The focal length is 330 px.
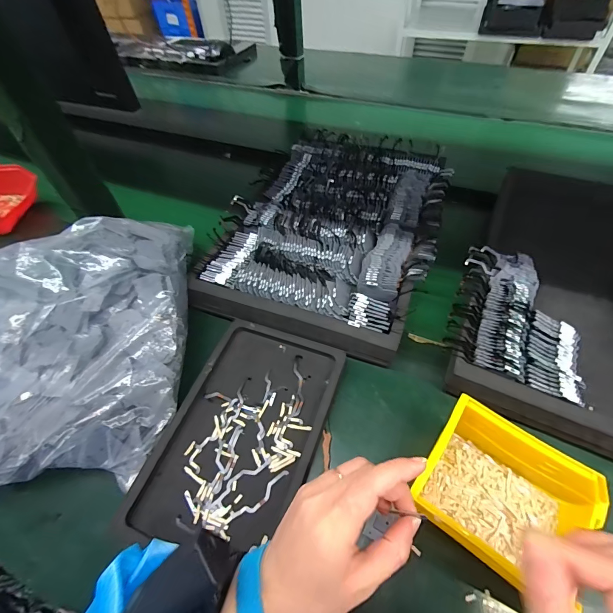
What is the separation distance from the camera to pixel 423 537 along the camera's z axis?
1.009 feet

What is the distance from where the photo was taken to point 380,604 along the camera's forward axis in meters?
0.29

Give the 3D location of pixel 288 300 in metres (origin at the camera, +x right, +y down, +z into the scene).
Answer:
(-0.023, -0.007, 0.423)

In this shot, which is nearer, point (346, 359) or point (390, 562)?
point (390, 562)

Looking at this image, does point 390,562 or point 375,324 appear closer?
point 390,562

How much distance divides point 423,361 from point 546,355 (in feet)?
0.41

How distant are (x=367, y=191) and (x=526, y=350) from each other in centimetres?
33.8

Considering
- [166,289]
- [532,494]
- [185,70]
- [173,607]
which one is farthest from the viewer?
[185,70]

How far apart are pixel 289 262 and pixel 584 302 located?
0.39m

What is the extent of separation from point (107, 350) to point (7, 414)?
0.376ft

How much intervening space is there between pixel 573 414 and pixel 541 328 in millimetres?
95

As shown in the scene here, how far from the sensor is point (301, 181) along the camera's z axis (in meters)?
0.59

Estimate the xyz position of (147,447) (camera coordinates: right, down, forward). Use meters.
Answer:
(-0.176, 0.156, 0.368)

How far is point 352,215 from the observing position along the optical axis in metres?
0.53

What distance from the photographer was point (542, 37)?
1.70 metres

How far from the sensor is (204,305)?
1.456 ft

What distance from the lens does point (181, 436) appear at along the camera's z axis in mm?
372

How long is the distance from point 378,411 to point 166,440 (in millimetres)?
239

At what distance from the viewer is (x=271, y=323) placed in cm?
41.7

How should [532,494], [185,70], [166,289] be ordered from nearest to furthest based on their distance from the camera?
[532,494] < [166,289] < [185,70]

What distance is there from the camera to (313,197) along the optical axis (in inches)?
22.07

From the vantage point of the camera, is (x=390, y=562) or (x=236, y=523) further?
(x=236, y=523)

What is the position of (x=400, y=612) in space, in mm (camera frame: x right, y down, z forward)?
(81, 262, 285)
